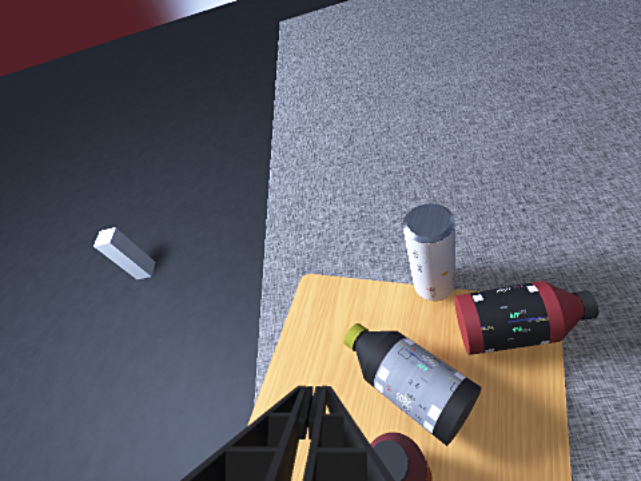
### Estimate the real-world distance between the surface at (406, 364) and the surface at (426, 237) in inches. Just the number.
5.1

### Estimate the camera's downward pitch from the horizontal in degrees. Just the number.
49

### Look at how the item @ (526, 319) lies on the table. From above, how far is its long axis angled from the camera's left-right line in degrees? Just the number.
2

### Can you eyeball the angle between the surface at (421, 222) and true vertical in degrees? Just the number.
90

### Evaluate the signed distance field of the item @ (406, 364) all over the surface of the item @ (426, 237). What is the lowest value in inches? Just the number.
2.5

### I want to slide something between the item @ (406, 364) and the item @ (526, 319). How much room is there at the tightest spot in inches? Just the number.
1.0

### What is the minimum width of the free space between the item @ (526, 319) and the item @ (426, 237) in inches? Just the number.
0.7

